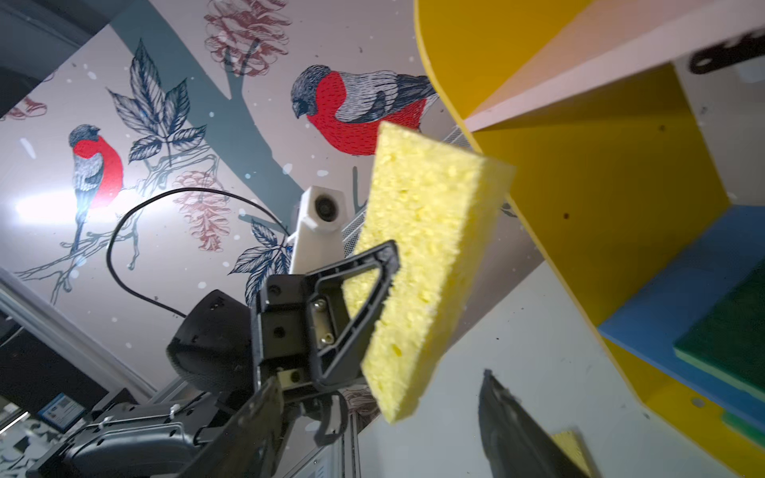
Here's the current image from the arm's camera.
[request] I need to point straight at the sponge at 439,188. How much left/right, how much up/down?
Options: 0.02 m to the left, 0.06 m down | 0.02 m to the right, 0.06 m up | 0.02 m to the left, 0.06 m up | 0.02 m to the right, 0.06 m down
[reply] 0.02 m to the right, 0.06 m up
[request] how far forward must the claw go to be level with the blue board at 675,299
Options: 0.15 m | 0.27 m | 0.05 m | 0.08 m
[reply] 0.15 m
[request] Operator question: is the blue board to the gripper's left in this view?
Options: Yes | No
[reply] No
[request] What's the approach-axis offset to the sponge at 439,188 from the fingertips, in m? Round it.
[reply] 0.03 m.
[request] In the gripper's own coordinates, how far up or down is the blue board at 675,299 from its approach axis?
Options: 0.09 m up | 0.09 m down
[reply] 0.09 m down
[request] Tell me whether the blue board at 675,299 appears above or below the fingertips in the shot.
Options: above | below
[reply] above
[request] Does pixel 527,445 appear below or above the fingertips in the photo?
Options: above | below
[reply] below
